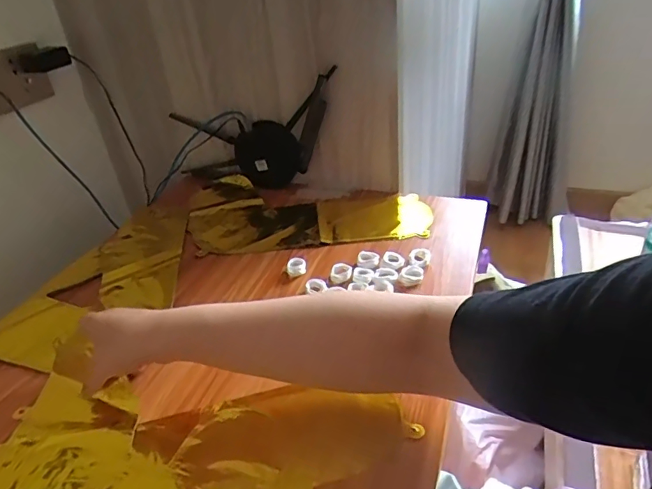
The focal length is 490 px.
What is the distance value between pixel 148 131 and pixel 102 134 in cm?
10.5

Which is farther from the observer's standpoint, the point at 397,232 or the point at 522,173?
the point at 522,173

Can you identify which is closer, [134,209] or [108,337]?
[108,337]

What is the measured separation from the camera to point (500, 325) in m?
0.331

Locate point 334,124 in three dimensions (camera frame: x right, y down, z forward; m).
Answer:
(0.014, -0.199, 0.812)

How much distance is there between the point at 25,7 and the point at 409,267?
75.5cm

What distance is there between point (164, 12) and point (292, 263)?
0.453 metres

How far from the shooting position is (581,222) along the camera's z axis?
1233mm

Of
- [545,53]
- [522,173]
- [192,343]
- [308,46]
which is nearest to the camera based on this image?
[192,343]

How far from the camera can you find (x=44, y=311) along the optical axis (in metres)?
0.609

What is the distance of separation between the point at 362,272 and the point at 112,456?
1.104 ft

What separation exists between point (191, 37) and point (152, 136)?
0.739 feet

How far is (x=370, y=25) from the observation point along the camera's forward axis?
69.6 cm

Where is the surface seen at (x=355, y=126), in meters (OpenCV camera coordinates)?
(0.049, -0.195, 0.808)

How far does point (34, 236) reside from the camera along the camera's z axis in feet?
2.751

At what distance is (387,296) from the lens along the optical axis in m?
0.413

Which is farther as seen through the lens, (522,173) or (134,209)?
(522,173)

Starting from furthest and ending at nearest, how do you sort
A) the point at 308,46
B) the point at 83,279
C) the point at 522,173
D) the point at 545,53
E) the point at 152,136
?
1. the point at 522,173
2. the point at 545,53
3. the point at 152,136
4. the point at 308,46
5. the point at 83,279

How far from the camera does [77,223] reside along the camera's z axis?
852 millimetres

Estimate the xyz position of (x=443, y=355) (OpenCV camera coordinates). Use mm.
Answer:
(93, 88, 387)

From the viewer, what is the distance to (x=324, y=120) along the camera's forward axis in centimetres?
80.4

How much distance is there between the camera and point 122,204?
3.281ft

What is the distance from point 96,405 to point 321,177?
0.514 meters
